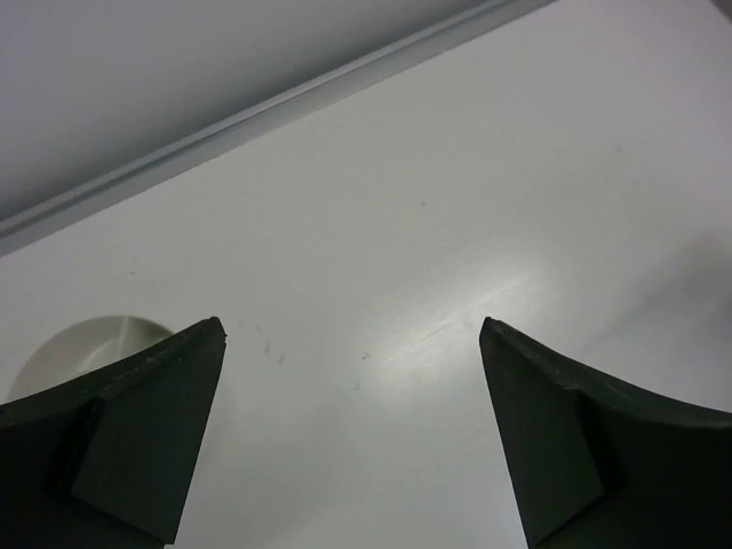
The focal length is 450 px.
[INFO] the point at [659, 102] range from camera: 56.7 centimeters
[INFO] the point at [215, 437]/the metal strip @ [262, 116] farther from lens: The metal strip @ [262, 116]
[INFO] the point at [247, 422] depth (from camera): 42.3 centimeters
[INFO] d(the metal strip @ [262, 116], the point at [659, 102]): 49.8 centimeters
